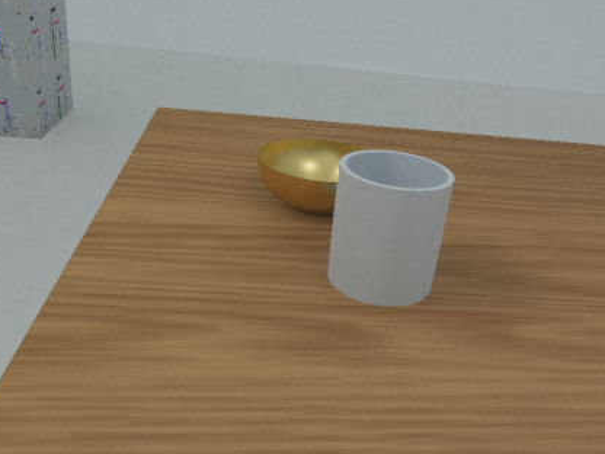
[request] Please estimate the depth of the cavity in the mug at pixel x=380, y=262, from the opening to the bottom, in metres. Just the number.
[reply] 0.082
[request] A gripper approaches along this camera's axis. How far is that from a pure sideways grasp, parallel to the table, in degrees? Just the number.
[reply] 25
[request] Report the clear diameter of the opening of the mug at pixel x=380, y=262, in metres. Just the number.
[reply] 0.074
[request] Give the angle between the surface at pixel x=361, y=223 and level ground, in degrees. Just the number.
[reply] 90
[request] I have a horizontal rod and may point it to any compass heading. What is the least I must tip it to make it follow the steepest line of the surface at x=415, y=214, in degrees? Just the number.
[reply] 90
